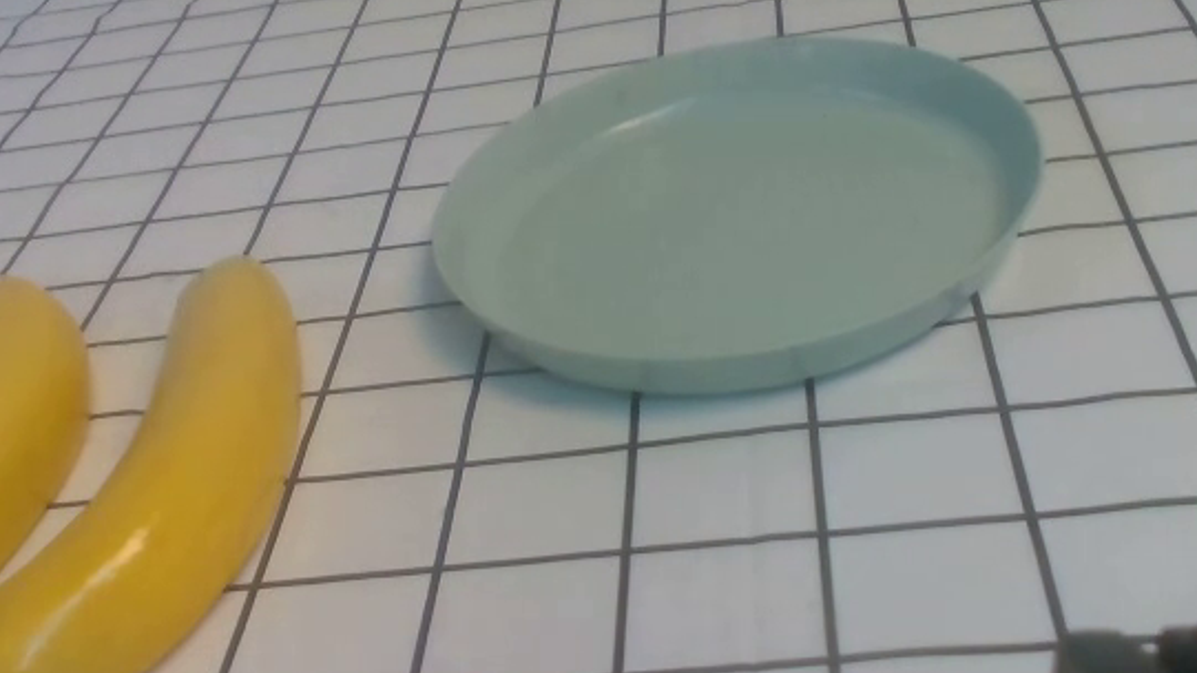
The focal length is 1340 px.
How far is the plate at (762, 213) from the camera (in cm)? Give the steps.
True size ≈ 20.7 cm
Edge pixels: (434, 261), (1039, 174)
Size in pixels = √((1039 - 434)² + (261 - 174)²) = 611 px
Depth = focal length · true size / size in pixels = 1340 · 20.7 / 611 = 45.4 cm
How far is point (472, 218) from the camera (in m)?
0.502
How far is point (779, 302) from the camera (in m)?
0.439
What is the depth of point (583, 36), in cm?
65.2
